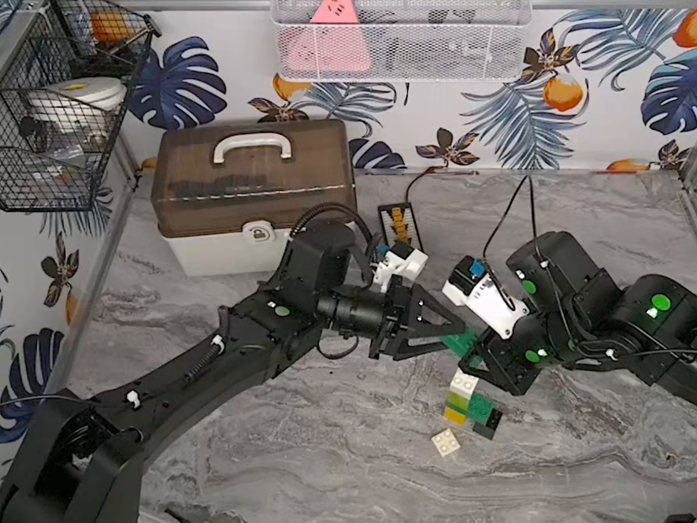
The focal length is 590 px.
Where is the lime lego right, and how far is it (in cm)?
(480, 407), 85.8 cm
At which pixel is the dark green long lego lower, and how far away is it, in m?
(461, 343), 0.694 m
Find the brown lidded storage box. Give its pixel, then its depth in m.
(233, 195), 0.901 m
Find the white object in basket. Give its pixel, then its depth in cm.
(87, 102), 81.3 cm
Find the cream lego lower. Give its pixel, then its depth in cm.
(446, 443), 86.0 cm
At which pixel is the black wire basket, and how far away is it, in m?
(42, 116), 0.820 m
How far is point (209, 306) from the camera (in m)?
1.034
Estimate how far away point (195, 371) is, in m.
0.524
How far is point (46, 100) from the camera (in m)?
0.800
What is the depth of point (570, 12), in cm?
98.8
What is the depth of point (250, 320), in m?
0.604
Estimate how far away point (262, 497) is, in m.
0.833
